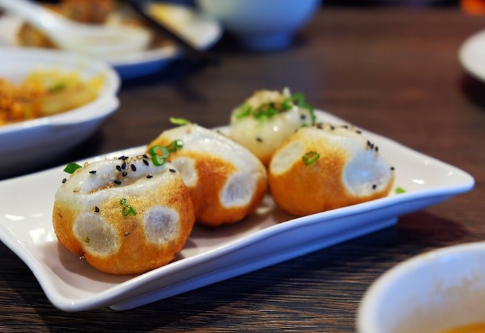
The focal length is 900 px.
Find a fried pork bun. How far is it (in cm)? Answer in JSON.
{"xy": [123, 214], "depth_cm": 36.3}
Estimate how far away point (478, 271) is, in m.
0.31
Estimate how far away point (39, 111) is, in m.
0.52
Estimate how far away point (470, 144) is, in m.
0.53
